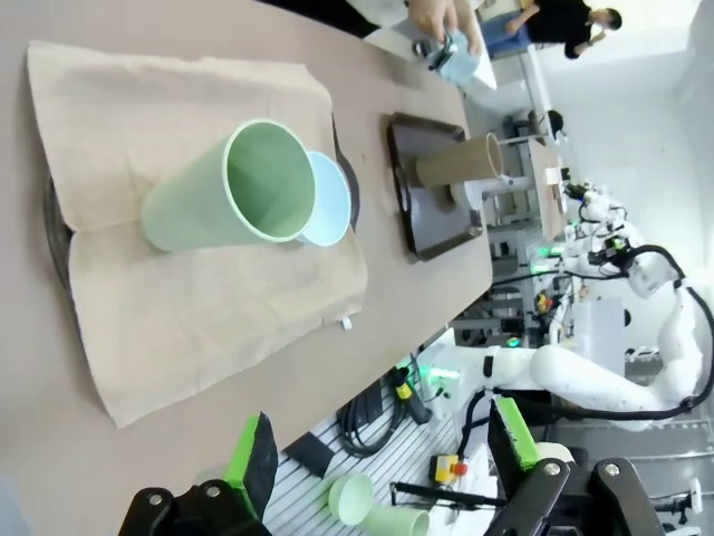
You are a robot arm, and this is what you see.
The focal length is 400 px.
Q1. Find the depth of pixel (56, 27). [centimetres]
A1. 25.6 cm.

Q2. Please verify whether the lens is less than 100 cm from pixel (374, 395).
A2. Yes.

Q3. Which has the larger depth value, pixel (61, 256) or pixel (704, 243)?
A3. Pixel (704, 243).

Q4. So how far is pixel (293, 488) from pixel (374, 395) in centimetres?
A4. 27.4 cm.

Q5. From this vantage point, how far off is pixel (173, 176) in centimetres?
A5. 29.7 cm.

